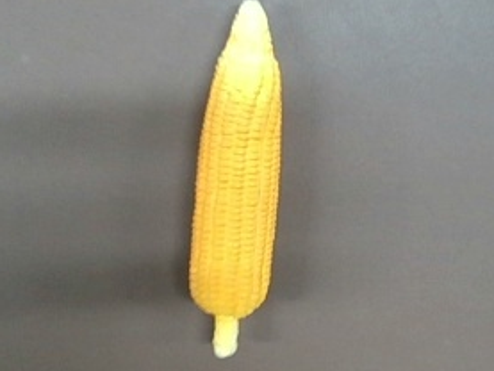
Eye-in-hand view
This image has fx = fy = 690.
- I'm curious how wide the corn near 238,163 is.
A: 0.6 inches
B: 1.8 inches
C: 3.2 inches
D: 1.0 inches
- B
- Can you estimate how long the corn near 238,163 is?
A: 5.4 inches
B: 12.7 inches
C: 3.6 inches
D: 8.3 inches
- D
